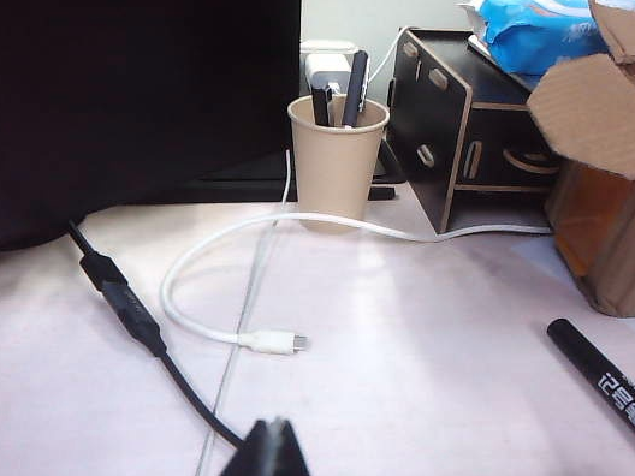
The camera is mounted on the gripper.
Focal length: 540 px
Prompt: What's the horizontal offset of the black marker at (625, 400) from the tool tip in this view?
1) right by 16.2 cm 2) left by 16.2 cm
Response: 1

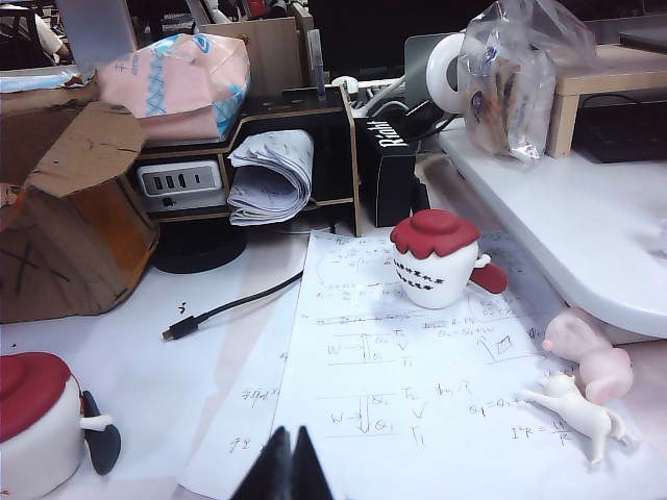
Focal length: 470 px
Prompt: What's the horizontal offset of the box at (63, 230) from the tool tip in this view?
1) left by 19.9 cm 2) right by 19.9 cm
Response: 1

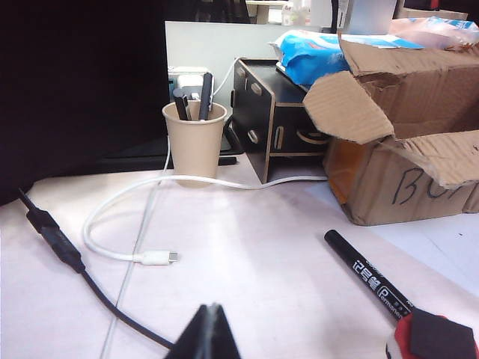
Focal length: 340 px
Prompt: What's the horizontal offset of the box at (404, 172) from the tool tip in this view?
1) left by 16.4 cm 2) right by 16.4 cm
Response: 2

